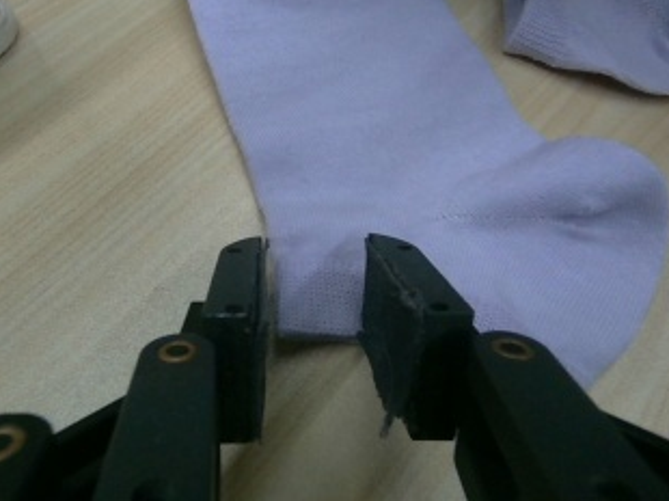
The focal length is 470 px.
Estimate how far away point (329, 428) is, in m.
0.103
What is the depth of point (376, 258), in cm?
8.8
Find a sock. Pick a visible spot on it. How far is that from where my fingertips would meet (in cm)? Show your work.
Where the fingertips would meet: at (318, 273), depth ≈ 11.4 cm
Sock: at (391, 147), depth ≈ 11.9 cm
Forward = object depth − fingertip depth = 11.9 − 11.4 = 0.5 cm
Right of the fingertips ≈ 1.9 cm
Down from the fingertips ≈ -3.1 cm
Straight-line distance = √(forward² + right² + down²) = √(0.5² + 1.9² + (-3.1)²) = 3.7 cm
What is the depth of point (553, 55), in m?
0.146
